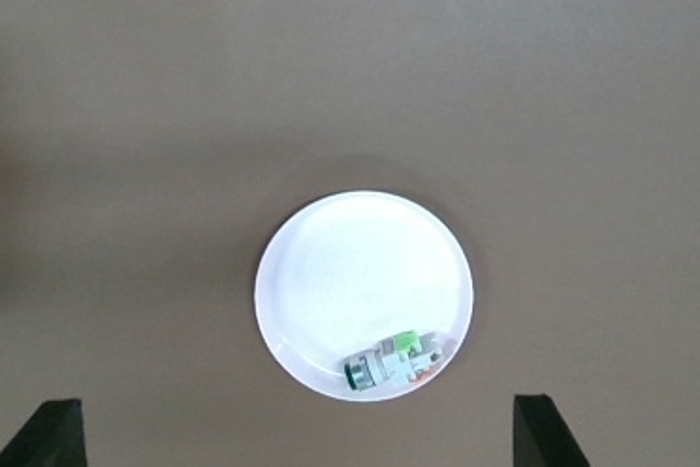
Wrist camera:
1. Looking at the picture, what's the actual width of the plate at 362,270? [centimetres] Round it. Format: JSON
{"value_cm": 18}
